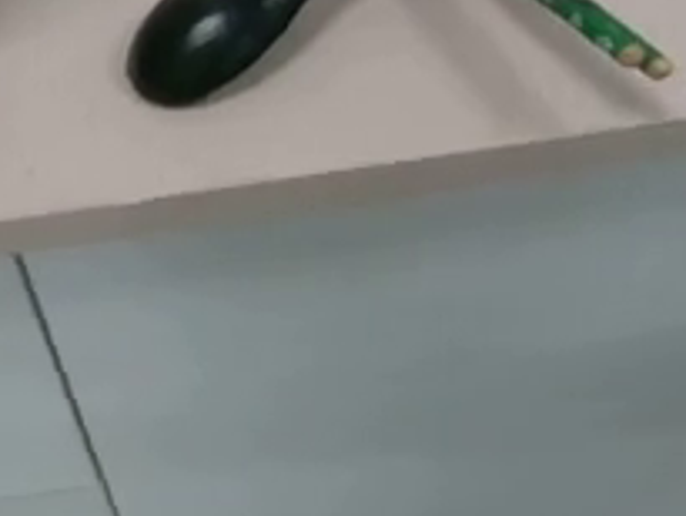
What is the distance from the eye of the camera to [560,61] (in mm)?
316

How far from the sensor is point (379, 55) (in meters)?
0.32

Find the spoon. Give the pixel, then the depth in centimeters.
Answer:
[282, 11], 30.8 centimeters

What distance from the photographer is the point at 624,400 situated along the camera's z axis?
510 millimetres

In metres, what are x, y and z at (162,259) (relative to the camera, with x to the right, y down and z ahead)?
(-0.056, 0.000, 0.333)

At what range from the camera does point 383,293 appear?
0.38 meters

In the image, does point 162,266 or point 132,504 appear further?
point 132,504

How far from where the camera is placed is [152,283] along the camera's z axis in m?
0.34

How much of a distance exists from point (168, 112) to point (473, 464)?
0.30 m

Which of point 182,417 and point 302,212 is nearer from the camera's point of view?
point 302,212

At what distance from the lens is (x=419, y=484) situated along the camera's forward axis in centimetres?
55.0

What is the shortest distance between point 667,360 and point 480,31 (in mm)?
211

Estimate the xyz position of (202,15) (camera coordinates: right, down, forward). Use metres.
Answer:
(-0.040, -0.068, 0.301)

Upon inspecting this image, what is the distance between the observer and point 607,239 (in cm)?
37.7

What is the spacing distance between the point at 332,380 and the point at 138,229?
156 mm

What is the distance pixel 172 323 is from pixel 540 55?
14.9cm

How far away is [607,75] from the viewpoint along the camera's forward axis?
313mm
